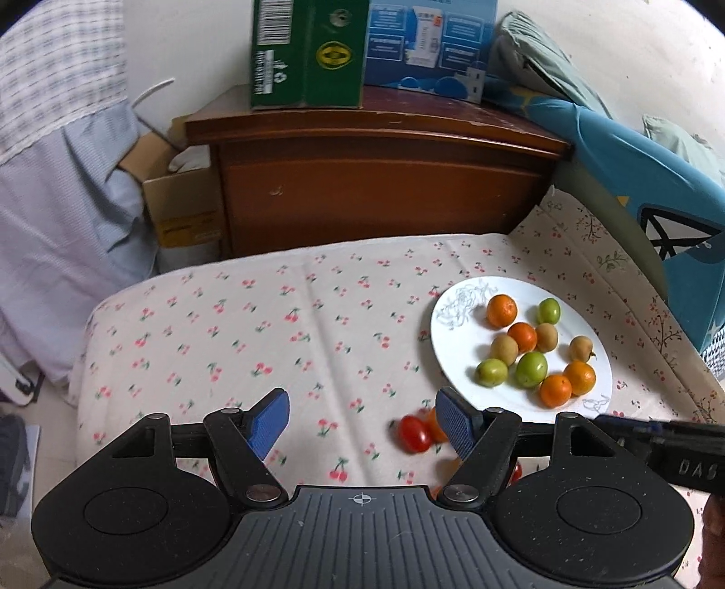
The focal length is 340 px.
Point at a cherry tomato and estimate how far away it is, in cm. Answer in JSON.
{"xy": [413, 434], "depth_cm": 23.1}
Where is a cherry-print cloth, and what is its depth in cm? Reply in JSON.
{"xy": [331, 324], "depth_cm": 31.9}
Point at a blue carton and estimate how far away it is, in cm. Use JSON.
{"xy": [426, 45], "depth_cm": 44.1}
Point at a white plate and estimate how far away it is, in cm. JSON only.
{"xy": [461, 334], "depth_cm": 31.5}
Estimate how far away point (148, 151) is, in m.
0.492
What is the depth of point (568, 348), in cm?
31.7
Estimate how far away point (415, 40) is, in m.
0.438
